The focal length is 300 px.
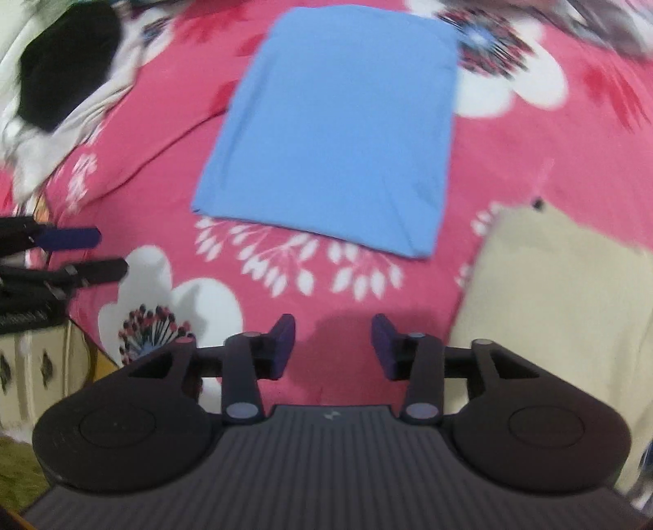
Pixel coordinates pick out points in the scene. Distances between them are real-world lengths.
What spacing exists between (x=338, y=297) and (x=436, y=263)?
9.2cm

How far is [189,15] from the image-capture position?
1.334ft

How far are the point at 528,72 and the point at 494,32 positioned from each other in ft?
0.24

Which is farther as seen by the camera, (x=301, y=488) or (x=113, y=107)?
(x=113, y=107)

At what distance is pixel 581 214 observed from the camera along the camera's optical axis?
0.749 ft

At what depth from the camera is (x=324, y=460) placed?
0.04 meters

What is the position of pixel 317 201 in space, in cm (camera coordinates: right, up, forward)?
(-1.3, 5.1, 28.6)

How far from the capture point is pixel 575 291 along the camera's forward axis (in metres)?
0.16

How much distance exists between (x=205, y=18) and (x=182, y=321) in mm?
519

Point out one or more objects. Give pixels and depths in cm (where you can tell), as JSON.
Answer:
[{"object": "pink floral bedspread", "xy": [530, 155], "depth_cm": 24.9}, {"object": "black cloth", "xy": [65, 69]}, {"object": "blue garment", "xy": [338, 126], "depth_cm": 29.5}, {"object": "folded beige garment", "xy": [563, 309]}]

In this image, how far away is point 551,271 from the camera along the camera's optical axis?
178 millimetres

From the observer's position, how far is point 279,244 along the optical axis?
0.956 feet

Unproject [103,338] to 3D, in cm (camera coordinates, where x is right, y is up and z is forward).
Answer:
(-32.4, -11.9, 33.0)

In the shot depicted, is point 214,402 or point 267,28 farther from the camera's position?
point 267,28

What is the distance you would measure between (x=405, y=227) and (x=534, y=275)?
11.7 cm

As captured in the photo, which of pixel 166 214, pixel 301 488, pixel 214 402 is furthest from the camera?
pixel 166 214

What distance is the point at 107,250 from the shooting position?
1.142ft

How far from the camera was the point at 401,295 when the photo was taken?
10.15 inches
